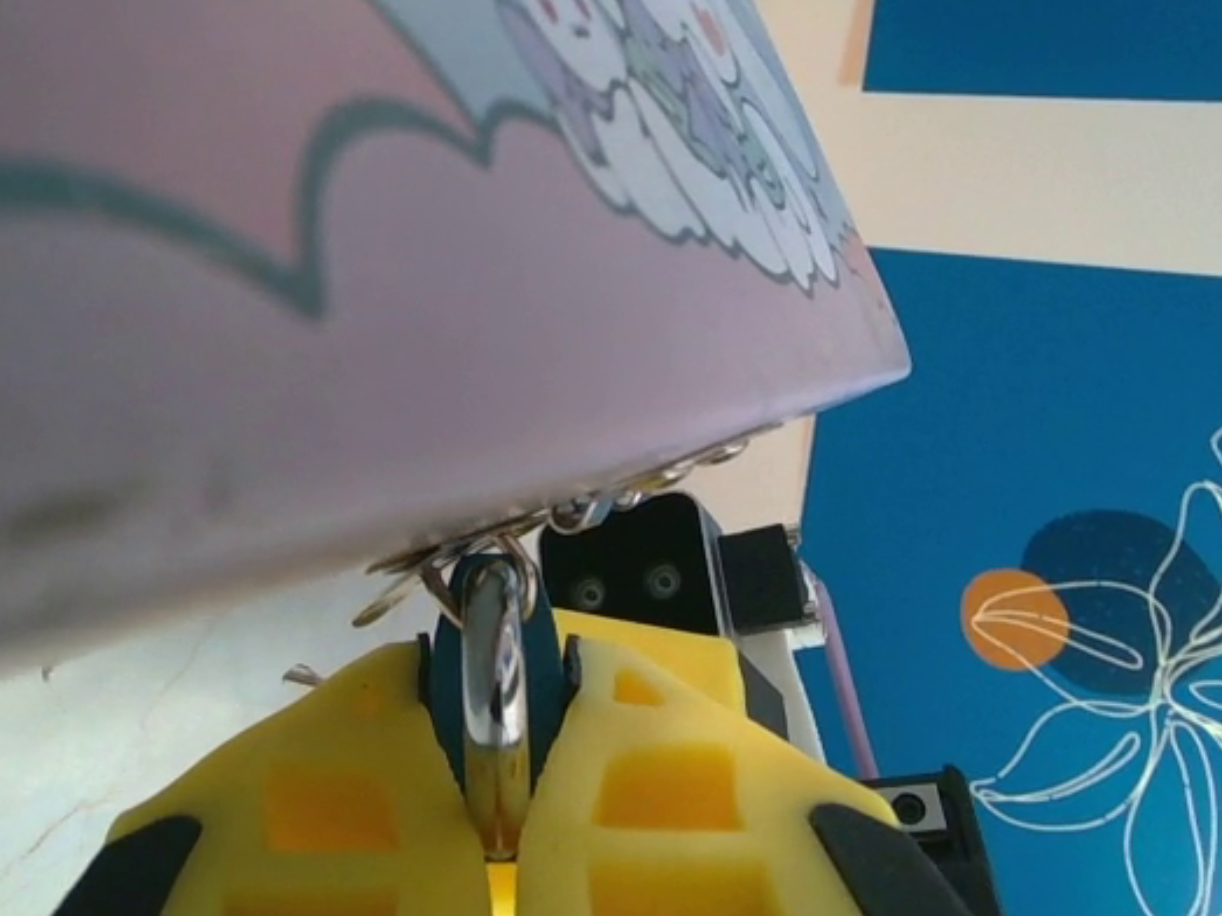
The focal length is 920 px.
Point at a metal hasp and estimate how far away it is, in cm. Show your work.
Location: (496, 704)
Edges: (492, 562), (498, 858)
Size in pixels = sqrt((498 - 492)^2 + (858 - 562)^2) = 296 px
Actual size ≈ 2.3 cm
Depth = focal length * actual size / size in pixels = 920 * 2.3 / 296 = 7.1 cm
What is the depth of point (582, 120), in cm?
10.6
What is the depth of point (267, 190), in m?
0.061
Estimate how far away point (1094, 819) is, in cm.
53.6
